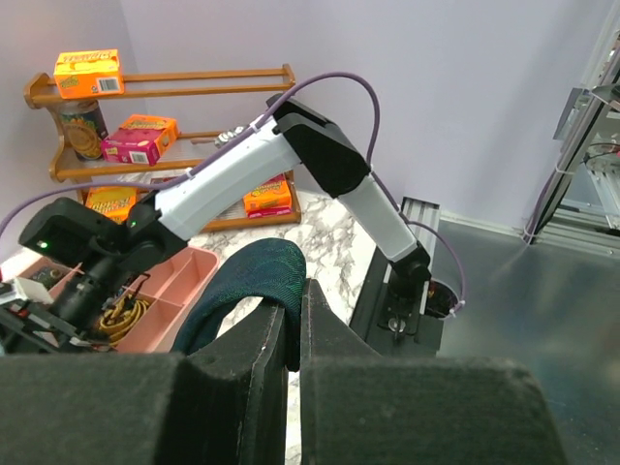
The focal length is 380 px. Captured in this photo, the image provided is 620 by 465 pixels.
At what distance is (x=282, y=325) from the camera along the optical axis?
3.81 inches

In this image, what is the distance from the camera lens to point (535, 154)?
2.661 ft

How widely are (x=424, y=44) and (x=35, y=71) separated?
77.1cm

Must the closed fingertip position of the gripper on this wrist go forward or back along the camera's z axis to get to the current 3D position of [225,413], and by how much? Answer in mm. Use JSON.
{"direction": "back", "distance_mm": 101}

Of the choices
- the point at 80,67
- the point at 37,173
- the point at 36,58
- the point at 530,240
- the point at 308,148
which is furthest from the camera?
the point at 530,240

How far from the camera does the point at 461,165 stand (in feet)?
2.876

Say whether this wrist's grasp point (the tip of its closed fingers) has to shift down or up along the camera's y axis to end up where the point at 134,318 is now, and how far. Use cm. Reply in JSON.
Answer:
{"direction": "down", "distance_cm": 11.1}

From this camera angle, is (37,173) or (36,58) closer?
(36,58)

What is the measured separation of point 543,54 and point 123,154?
2.750ft

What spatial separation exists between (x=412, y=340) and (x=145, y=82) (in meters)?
0.738

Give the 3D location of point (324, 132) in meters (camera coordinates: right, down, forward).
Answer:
(0.013, -0.117, 0.422)

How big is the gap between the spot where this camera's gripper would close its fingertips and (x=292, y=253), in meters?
0.016

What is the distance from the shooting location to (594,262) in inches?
32.53

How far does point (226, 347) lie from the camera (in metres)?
0.080

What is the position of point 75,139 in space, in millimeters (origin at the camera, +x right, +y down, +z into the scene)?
(-467, -193, 738)

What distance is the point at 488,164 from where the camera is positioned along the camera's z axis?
0.854 m

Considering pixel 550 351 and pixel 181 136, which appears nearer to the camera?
pixel 550 351

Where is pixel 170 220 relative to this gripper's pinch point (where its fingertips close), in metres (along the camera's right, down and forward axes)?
(-0.166, -0.039, 0.309)

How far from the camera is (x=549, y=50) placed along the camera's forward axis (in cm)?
70.3

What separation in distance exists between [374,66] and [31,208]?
0.796 metres

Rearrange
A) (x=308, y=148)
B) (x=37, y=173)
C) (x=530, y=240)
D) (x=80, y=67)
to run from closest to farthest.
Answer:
(x=308, y=148) → (x=80, y=67) → (x=37, y=173) → (x=530, y=240)

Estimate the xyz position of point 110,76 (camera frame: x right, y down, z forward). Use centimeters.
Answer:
(-36.2, -28.9, 67.4)

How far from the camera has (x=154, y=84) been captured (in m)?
0.776

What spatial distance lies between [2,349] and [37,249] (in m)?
0.111

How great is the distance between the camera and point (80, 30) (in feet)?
2.630

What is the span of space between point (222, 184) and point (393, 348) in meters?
0.412

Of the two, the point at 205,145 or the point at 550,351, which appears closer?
the point at 550,351
